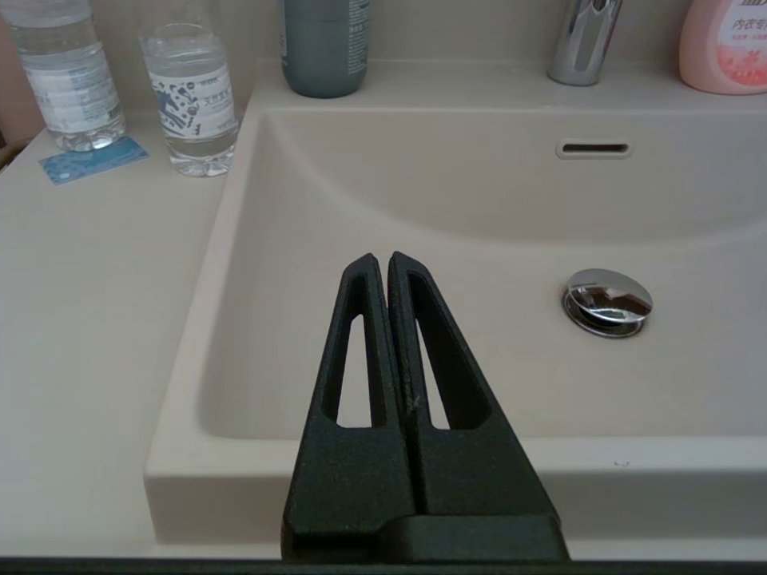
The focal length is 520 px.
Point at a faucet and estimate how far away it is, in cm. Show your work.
Location: (582, 70)
Endpoints: (560, 33), (607, 46)
Size in the image = sqrt((607 - 560)^2 + (46 - 33)^2) = 49 px
Real size: about 4.5 cm
Depth = focal length * real size / size in the image = 520 * 4.5 / 49 = 47.8 cm
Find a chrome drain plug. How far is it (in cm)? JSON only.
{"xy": [608, 302], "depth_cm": 42.8}
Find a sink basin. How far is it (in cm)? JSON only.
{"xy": [678, 422], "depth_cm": 35.8}
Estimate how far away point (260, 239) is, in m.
0.341
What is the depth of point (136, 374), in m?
0.312
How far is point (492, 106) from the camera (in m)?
0.456
